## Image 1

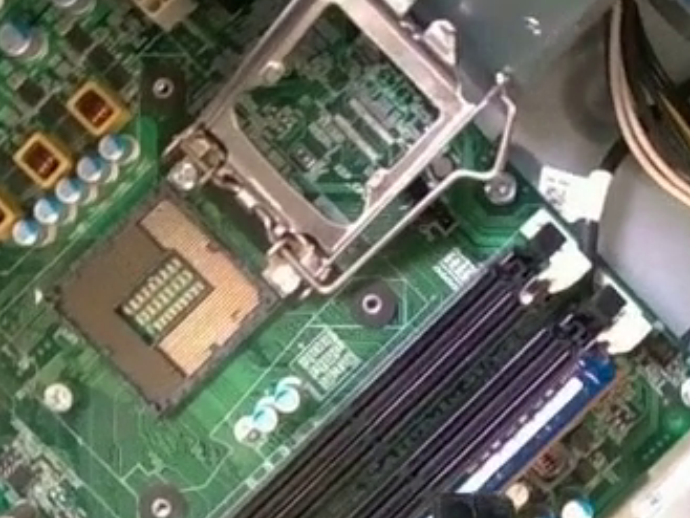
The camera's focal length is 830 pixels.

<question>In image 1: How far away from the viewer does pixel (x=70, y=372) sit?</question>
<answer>21.5 cm</answer>
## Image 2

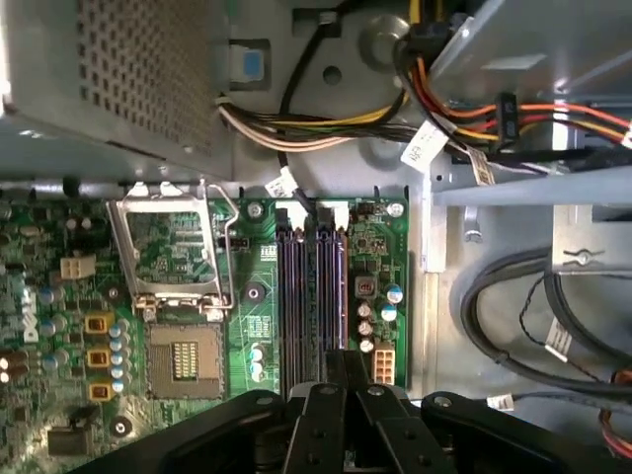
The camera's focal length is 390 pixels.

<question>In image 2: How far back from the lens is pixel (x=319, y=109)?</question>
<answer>20.5 cm</answer>
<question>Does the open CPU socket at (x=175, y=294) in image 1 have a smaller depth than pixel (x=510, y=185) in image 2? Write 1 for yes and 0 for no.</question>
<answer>0</answer>
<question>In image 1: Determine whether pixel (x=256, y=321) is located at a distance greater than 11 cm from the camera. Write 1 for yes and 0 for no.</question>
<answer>1</answer>
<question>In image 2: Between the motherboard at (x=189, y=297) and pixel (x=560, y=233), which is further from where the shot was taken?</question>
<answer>The motherboard at (x=189, y=297)</answer>
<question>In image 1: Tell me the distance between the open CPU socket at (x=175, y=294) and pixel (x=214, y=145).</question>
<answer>3.9 cm</answer>
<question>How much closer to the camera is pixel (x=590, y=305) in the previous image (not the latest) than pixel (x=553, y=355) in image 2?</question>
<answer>3.1 cm</answer>
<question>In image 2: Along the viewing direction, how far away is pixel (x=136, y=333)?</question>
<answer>20.7 cm</answer>
